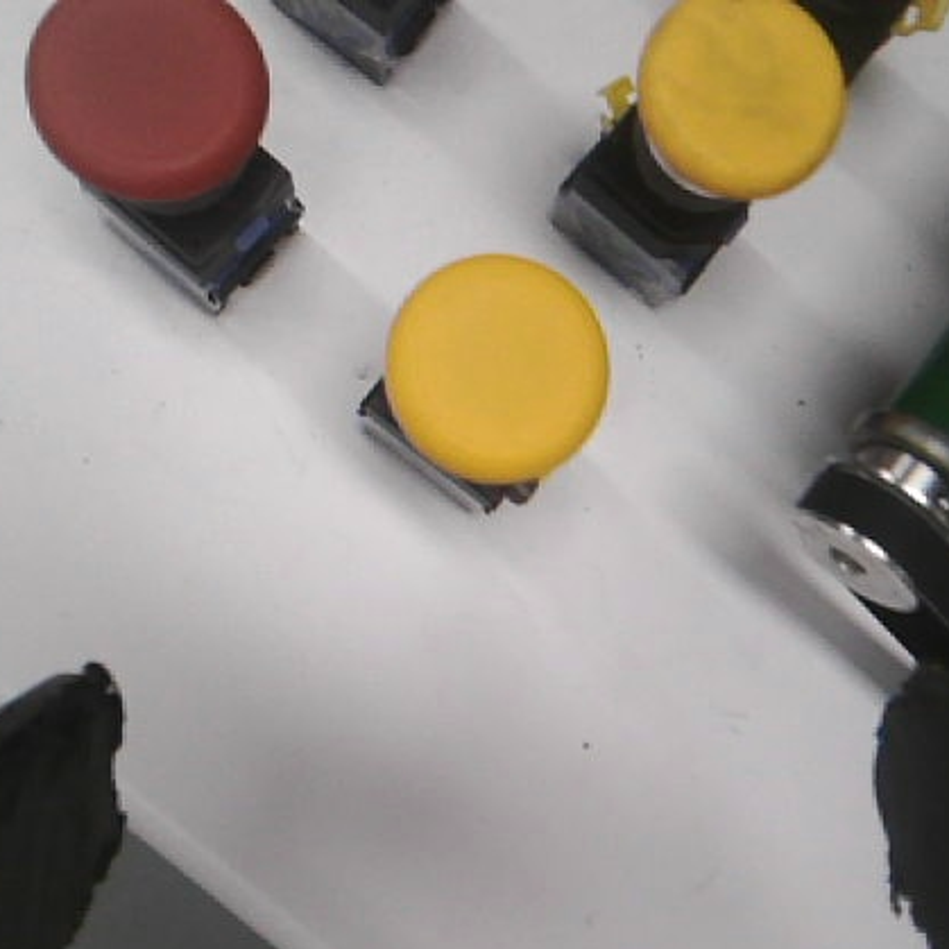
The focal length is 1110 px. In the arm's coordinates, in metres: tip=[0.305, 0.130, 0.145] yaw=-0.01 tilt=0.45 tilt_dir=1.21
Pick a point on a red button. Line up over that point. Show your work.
Red button: pixel (143, 89)
Going straight down, the gripper lands at: (392, 677)
Error right in the image ≈ -0.050 m
Error up in the image ≈ 0.101 m
Image right, in the arm's axes = (cos(yaw), sin(yaw)) = (cos(-0.01), sin(-0.01)) = (1.000, -0.010)
Image up, in the arm's axes = (-sin(yaw), cos(yaw)) = (0.010, 1.000)
Move = error right · image right + error up · image up = -0.050 · (1.000, -0.010) + 0.101 · (0.010, 1.000) = (-0.049, 0.102) m
New position = tip + move = (0.305, 0.130) + (-0.049, 0.102) = (0.256, 0.232) m
Distance to move = √((-0.049)² + 0.102²) = 0.113 m
Already lined up (within 0.02 m)? 0.113 ≥ 0.02, so no
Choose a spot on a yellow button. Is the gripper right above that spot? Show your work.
Yellow button: pixel (497, 374)
Going straight down, the gripper lands at: (392, 677)
Error right in the image ≈ 0.009 m
Error up in the image ≈ 0.059 m
Image right, in the arm's axes = (cos(yaw), sin(yaw)) = (cos(-0.01), sin(-0.01)) = (1.000, -0.010)
Image up, in the arm's axes = (-sin(yaw), cos(yaw)) = (0.010, 1.000)
Move = error right · image right + error up · image up = 0.009 · (1.000, -0.010) + 0.059 · (0.010, 1.000) = (0.010, 0.059) m
New position = tip + move = (0.305, 0.130) + (0.010, 0.059) = (0.315, 0.189) m
Distance to move = √(0.010² + 0.059²) = 0.060 m
Lined up (within 0.02 m)? 0.060 ≥ 0.02, so no
